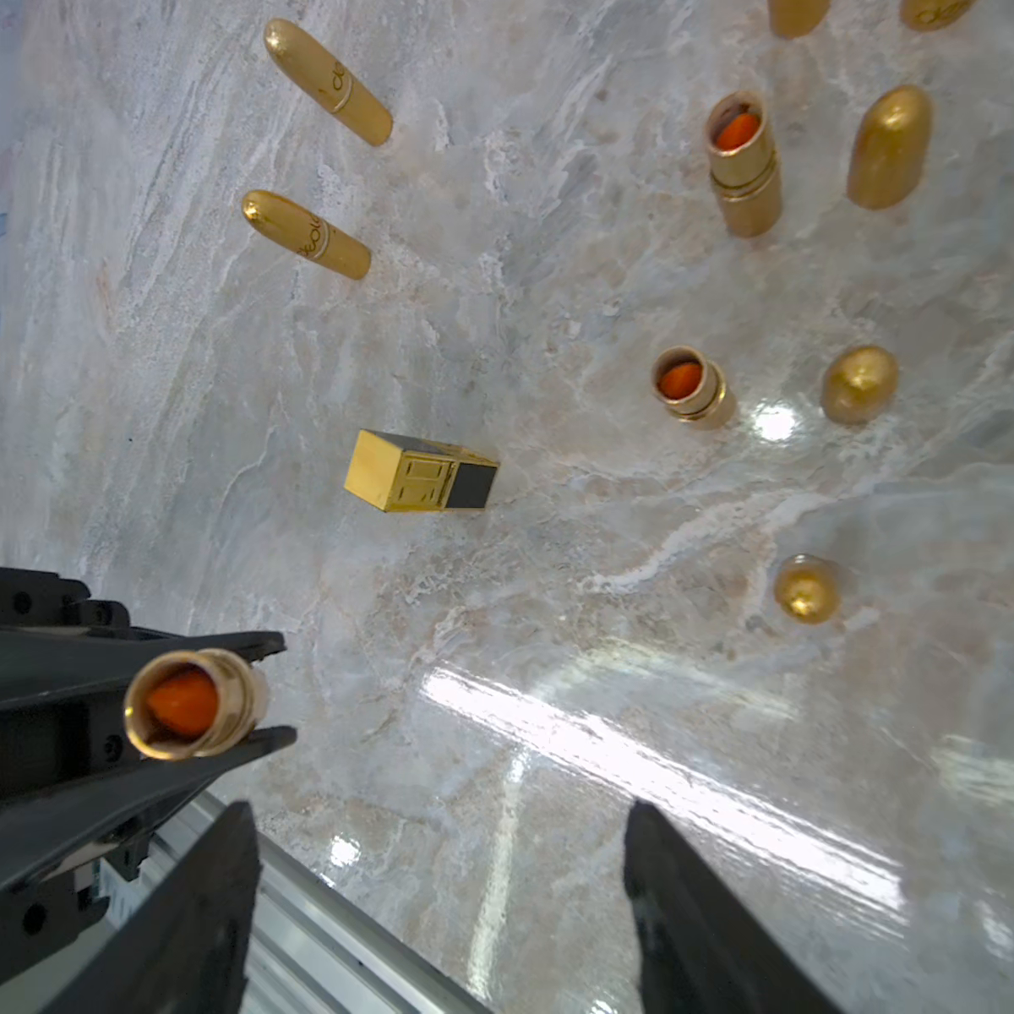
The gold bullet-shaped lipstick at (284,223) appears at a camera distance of 25.6 cm.
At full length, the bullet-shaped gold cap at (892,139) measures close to 3.6 cm.
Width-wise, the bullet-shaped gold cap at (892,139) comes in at 2.1 cm.
